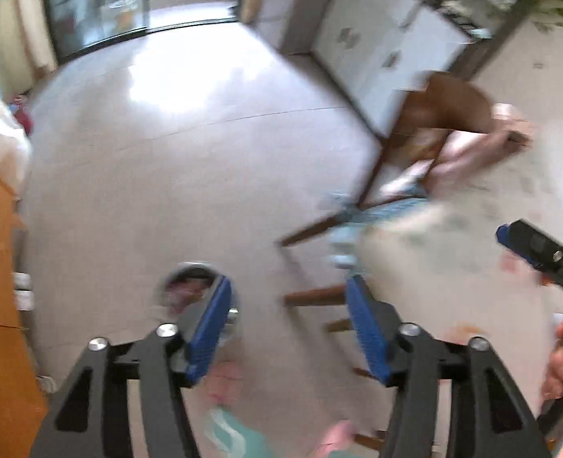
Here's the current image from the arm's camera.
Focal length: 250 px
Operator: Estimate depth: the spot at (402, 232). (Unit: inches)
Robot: 11.4 inches
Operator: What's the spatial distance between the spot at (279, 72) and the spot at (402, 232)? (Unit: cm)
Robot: 156.5 centimeters
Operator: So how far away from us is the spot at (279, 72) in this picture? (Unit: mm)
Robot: 1437 millimeters
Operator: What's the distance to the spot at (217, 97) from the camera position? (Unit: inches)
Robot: 47.9 inches
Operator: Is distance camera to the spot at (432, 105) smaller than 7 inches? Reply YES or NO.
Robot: NO
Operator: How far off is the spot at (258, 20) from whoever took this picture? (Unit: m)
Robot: 1.563 meters
